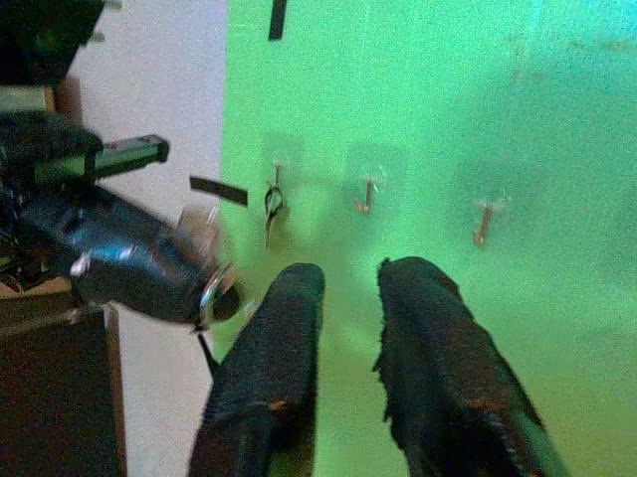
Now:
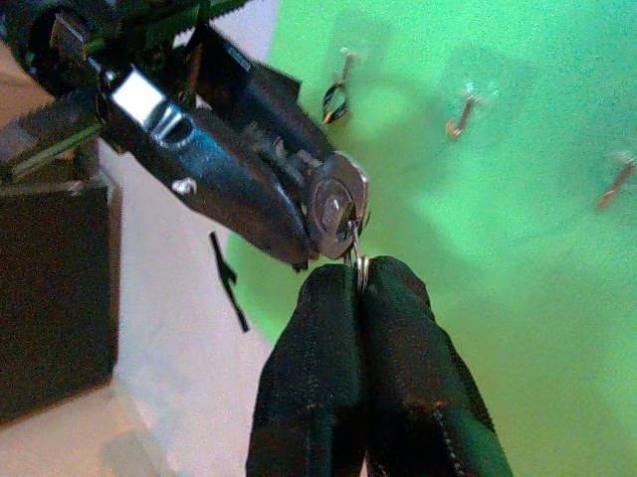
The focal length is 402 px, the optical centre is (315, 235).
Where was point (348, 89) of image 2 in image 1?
[283, 190]
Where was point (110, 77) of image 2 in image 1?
moved
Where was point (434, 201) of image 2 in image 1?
[364, 267]
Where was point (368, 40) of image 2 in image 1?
[289, 150]
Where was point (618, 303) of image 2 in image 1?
[518, 323]
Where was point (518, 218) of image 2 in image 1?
hidden
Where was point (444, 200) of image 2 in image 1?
[371, 265]
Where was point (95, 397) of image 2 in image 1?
out of view
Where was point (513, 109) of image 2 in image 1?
[399, 183]
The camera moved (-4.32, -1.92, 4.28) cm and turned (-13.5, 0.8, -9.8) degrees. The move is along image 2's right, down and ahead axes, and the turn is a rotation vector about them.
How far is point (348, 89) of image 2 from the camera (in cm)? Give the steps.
Match in image 1: (283, 190)
Lens distortion: small
With the camera's turn undone = (283, 190) rotated by (13.5, -0.8, 9.8) degrees = (292, 84)
Shift in x = 292 - 348 = -56 px
Pixels from centre = 292 - 315 = -23 px
Depth = (focal length × move right - pixels from centre × move ahead) / shift = (402 × (-4.32) - (-23) × 4.28) / (-56) = (-1736.64 - (-98.44)) / (-56) = -1638.2 / (-56) = 29.3 cm
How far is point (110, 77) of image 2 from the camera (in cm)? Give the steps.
Match in image 1: it moved, so can't triangulate
Depth by eye ≈ 9.9 cm
